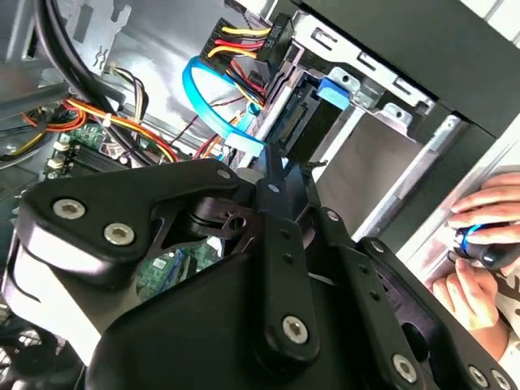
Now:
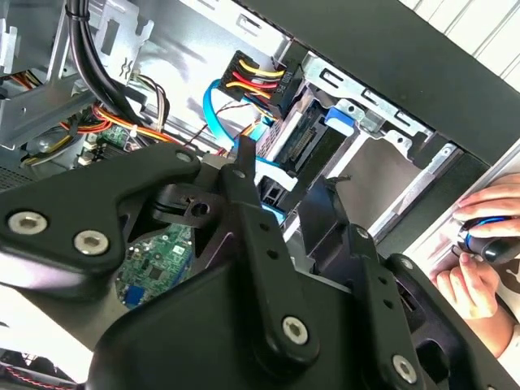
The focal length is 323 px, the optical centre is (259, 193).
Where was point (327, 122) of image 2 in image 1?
[319, 93]
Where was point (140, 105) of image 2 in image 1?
[117, 103]
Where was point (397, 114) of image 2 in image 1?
[396, 81]
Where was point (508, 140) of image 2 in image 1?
[515, 109]
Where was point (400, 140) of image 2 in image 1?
[398, 114]
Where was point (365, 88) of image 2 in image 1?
[360, 51]
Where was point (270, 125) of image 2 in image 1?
[257, 114]
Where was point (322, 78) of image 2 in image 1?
[314, 39]
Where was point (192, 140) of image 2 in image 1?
[173, 142]
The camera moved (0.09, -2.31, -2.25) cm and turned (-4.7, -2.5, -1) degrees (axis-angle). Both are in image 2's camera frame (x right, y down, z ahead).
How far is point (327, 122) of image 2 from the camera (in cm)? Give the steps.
In image 1: (319, 93)
Lens distortion: small
Corrected for the turn = (319, 93) rotated by (4.7, 2.5, 1) degrees = (338, 63)
Parallax in y = 63 − 122 = -59 px
Pixels from centre = 63 − 193 = -130 px
Depth = (focal length × move down − pixels from centre × move ahead) / parallax = (323 × (-2.31) − (-130) × (-2.25)) / (-59) = (-746.13 − 292.5) / (-59) = -1038.63 / (-59) = 17.6 cm
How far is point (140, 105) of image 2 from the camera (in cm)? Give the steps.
In image 1: (117, 103)
Lens distortion: small
Corrected for the turn = (117, 103) rotated by (4.7, 2.5, 1) degrees = (132, 73)
Parallax in y = 73 − 105 = -32 px
Pixels from centre = 73 − 193 = -120 px
Depth = (focal length × move down − pixels from centre × move ahead) / parallax = (323 × (-2.31) − (-120) × (-2.25)) / (-32) = (-746.13 − 270) / (-32) = -1016.13 / (-32) = 31.8 cm
